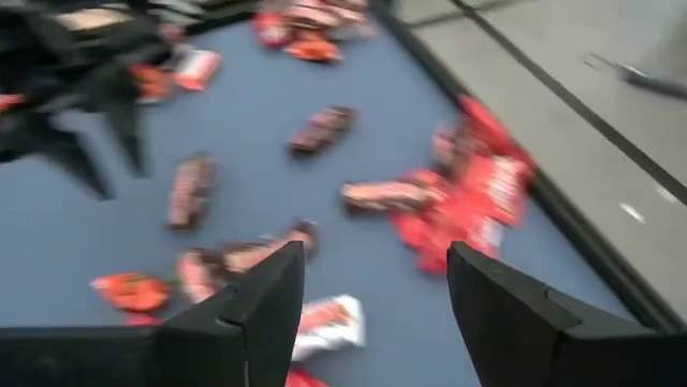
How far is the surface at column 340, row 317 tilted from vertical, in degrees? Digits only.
71

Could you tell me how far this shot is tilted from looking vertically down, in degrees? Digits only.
34

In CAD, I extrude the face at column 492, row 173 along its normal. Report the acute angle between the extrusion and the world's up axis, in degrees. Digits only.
21

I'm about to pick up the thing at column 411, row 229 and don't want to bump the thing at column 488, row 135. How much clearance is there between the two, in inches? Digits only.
4.0

